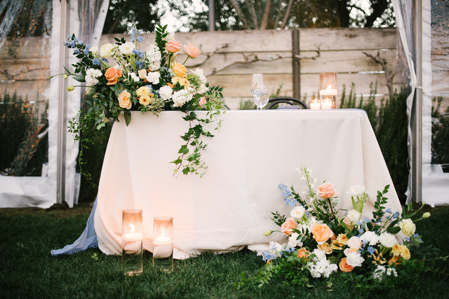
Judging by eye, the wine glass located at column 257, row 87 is 2.4 m from the camera.
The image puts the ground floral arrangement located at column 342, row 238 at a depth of 2.0 m.
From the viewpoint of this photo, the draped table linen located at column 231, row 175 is 2.3 m away.
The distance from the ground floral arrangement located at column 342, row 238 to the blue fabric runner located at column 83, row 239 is 1.6 m.
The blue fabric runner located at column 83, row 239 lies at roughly 2.5 m from the camera.
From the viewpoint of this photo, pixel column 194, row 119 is 2.2 m away.
